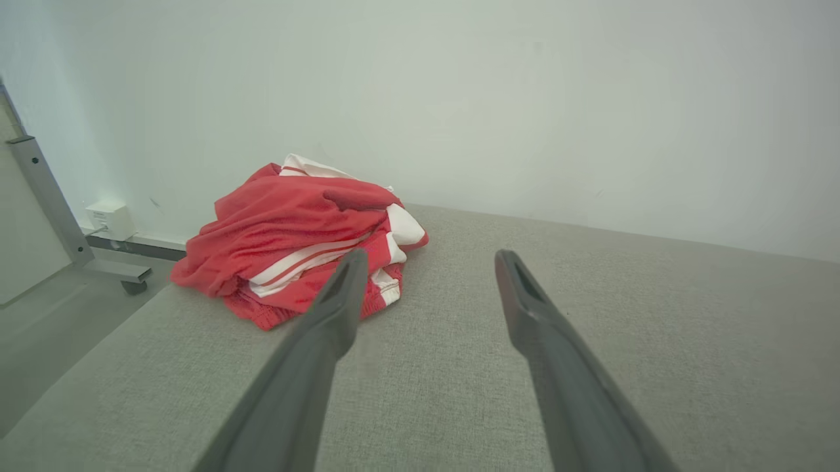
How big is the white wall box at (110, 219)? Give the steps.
Actual size ~ 11.1 cm
Opposite edges: (102, 200), (120, 240)
Size in pixels = sqrt((120 - 102)**2 + (240 - 200)**2) = 44 px
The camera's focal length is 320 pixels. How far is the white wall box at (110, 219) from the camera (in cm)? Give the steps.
Distance from the camera = focal length * actual size / size in pixels = 320 * 11.1 / 44 = 80.7 cm
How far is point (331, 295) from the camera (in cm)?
9.1
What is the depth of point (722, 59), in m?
0.50
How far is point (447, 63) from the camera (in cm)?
56.2
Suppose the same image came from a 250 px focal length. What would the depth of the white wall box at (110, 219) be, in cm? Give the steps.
Distance from the camera = focal length * actual size / size in pixels = 250 * 11.1 / 44 = 63.1 cm
